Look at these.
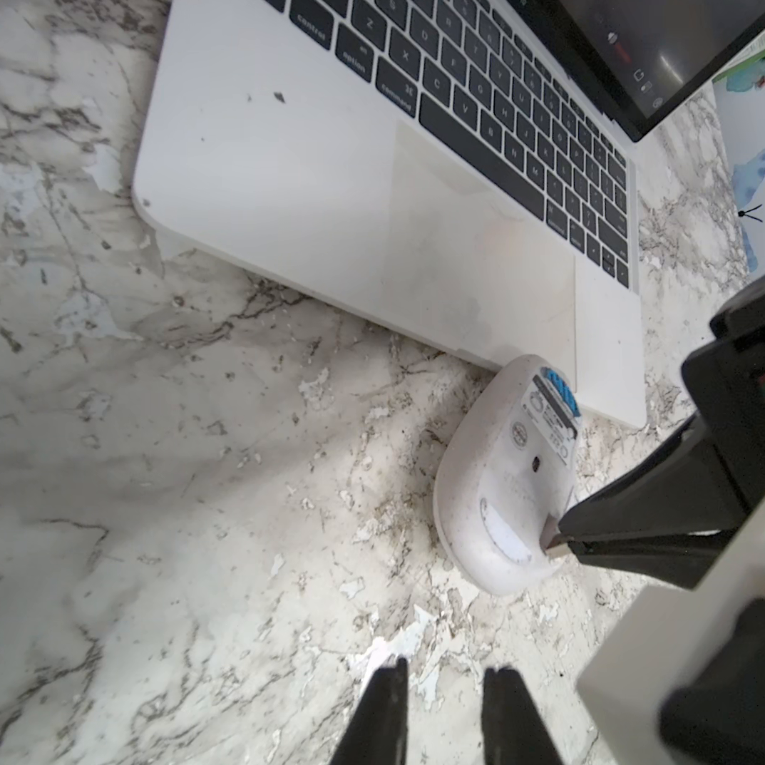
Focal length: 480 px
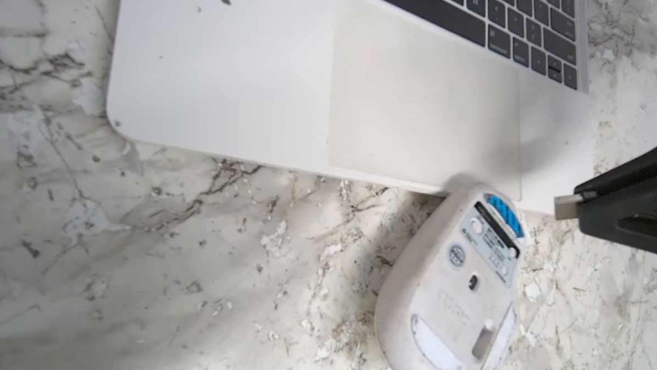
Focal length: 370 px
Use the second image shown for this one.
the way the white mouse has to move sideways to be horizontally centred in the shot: left.
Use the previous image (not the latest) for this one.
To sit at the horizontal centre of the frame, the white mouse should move left.
